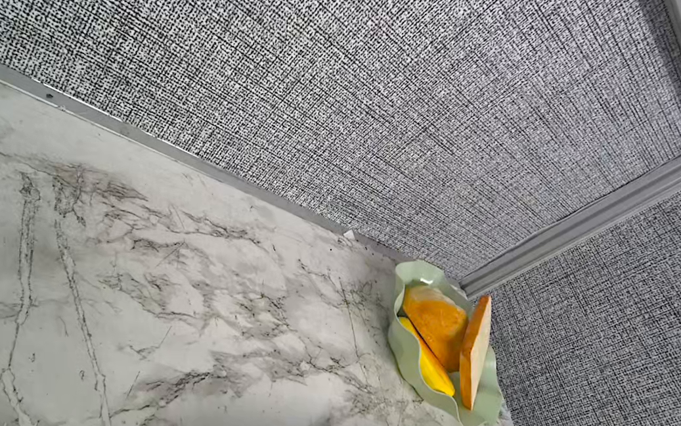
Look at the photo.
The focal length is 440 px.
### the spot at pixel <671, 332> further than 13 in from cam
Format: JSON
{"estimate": true}

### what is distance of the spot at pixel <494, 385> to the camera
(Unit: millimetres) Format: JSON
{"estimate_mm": 625}

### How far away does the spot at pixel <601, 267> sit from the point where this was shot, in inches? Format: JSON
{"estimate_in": 31.0}

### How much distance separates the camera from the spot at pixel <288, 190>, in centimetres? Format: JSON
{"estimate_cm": 61.6}

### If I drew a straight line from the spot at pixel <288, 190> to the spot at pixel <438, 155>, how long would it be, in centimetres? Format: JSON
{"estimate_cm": 21.5}

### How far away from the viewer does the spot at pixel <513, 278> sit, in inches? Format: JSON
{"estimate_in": 34.5}

